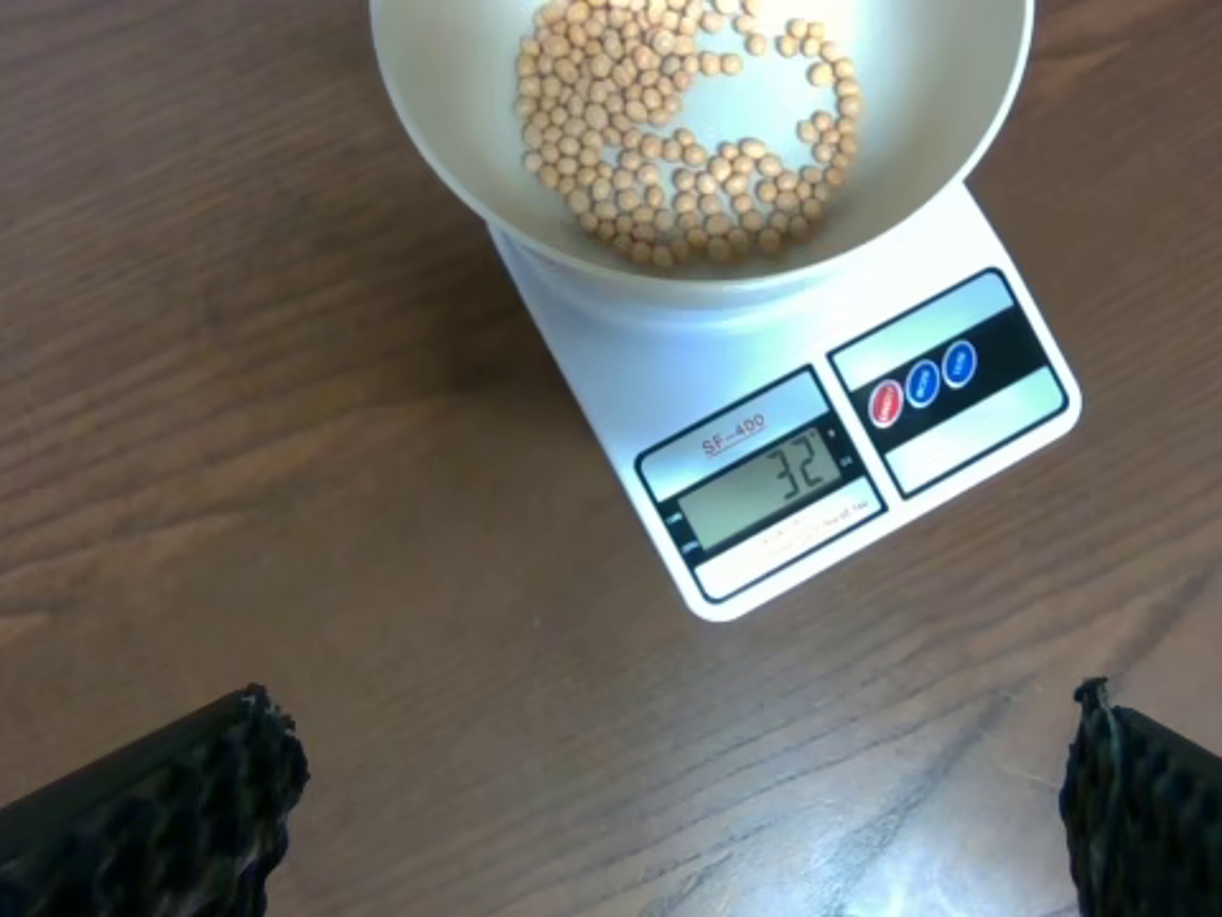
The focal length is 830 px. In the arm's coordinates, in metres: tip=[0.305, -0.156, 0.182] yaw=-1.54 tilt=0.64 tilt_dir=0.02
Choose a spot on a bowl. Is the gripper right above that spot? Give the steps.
Bowl: pixel (940, 49)
Where the gripper would land: (680, 661)
Offset right in the image: about 0.074 m
Offset up in the image: about 0.177 m
Image right, in the arm's axes = (cos(yaw), sin(yaw)) = (cos(-1.54), sin(-1.54)) = (0.031, -1.000)
Image up, in the arm's axes = (-sin(yaw), cos(yaw)) = (1.000, 0.031)
Move = offset right * image right + offset up * image up = 0.074 * (0.031, -1.000) + 0.177 * (1.000, 0.031) = (0.179, -0.069) m
New position = tip + move = (0.305, -0.156) + (0.179, -0.069) = (0.484, -0.225) m
Distance to move = sqrt(0.179^2 + (-0.069)^2) = 0.192 m
Lined up (within 0.02 m)? 0.192 >= 0.02, so no
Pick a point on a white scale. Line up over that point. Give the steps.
White scale: pixel (803, 416)
Where the gripper would land: (680, 661)
Offset right in the image: about 0.039 m
Offset up in the image: about 0.080 m
Image right, in the arm's axes = (cos(yaw), sin(yaw)) = (cos(-1.54), sin(-1.54)) = (0.031, -1.000)
Image up, in the arm's axes = (-sin(yaw), cos(yaw)) = (1.000, 0.031)
Move = offset right * image right + offset up * image up = 0.039 * (0.031, -1.000) + 0.080 * (1.000, 0.031) = (0.081, -0.037) m
New position = tip + move = (0.305, -0.156) + (0.081, -0.037) = (0.386, -0.193) m
Distance to move = sqrt(0.081^2 + (-0.037)^2) = 0.089 m
Already lined up (within 0.02 m)? 0.089 >= 0.02, so no
